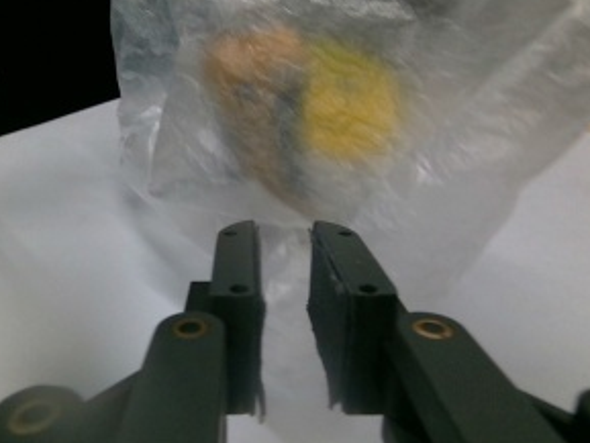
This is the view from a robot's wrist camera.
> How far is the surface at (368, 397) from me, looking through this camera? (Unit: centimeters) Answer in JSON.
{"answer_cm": 7.9}
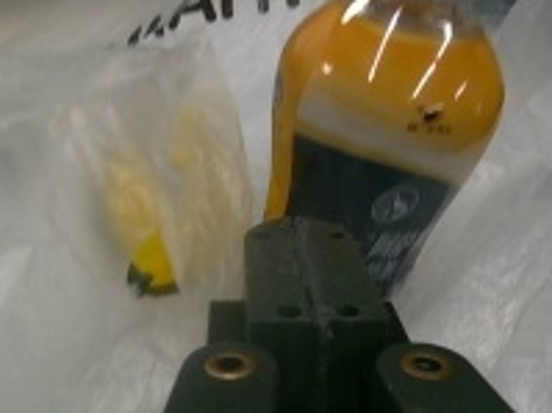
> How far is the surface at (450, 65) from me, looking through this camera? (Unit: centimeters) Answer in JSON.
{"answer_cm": 14.4}
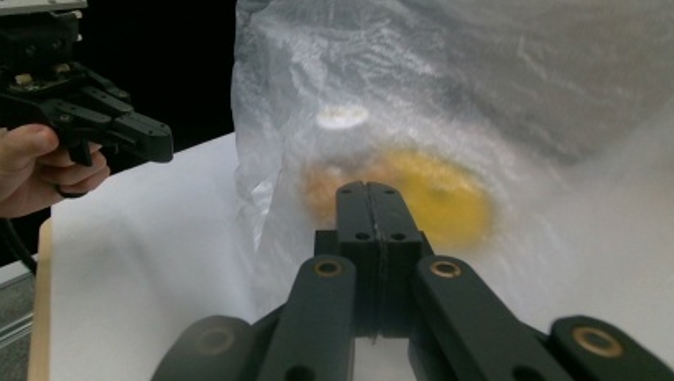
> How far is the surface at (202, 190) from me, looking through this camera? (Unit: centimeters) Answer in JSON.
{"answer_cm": 44.2}
